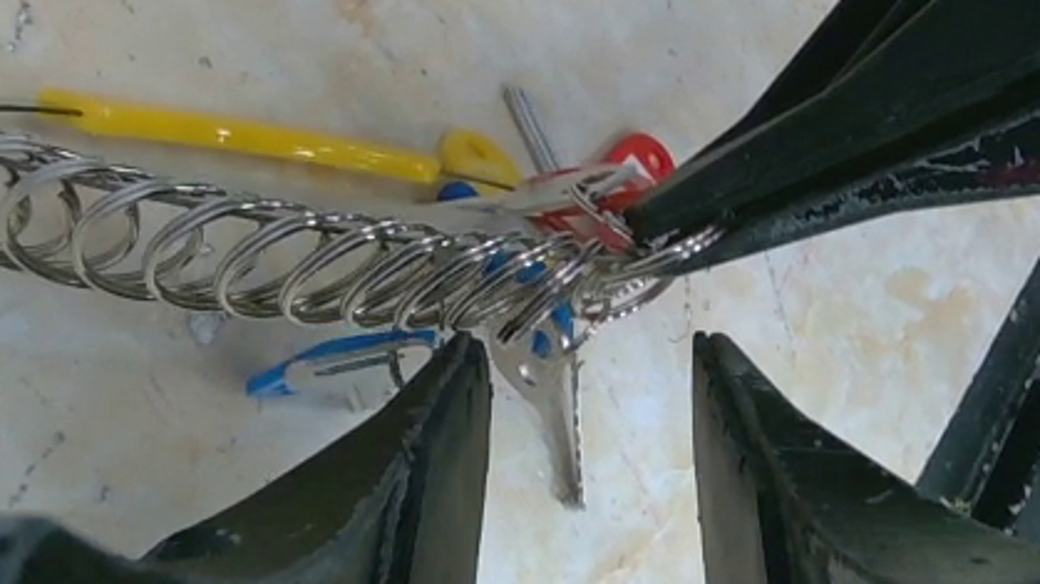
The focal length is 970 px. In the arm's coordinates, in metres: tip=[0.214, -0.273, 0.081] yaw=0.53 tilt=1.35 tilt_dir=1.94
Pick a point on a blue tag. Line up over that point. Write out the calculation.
Blue tag: pixel (338, 361)
Spot straight below the gripper: (393, 440)
Offset right in the image ≈ -0.016 m
Offset up in the image ≈ 0.012 m
Image right, in the arm's axes = (cos(yaw), sin(yaw)) = (cos(0.53), sin(0.53)) = (0.863, 0.506)
Image up, in the arm's axes = (-sin(yaw), cos(yaw)) = (-0.506, 0.863)
Move = offset right · image right + offset up · image up = -0.016 · (0.863, 0.506) + 0.012 · (-0.506, 0.863) = (-0.020, 0.002) m
New position = tip + move = (0.214, -0.273) + (-0.020, 0.002) = (0.194, -0.271) m
Length of the move = √((-0.020)² + 0.002²) = 0.02010 m
Already lined up (within 0.02 m)? 0.02010 ≥ 0.02, so no
